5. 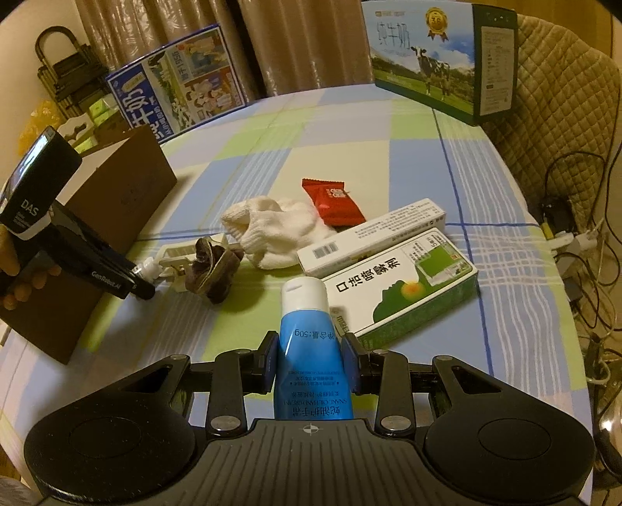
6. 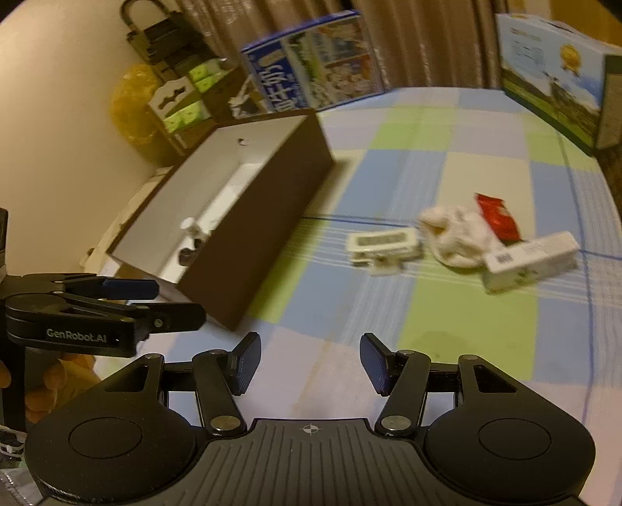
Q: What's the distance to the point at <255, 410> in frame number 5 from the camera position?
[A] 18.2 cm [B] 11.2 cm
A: A
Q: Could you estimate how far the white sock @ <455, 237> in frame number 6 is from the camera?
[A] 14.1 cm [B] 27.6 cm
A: B
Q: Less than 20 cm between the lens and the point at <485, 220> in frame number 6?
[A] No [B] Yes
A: A
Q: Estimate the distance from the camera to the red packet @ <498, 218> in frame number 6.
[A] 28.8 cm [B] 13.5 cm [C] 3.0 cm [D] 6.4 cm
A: A
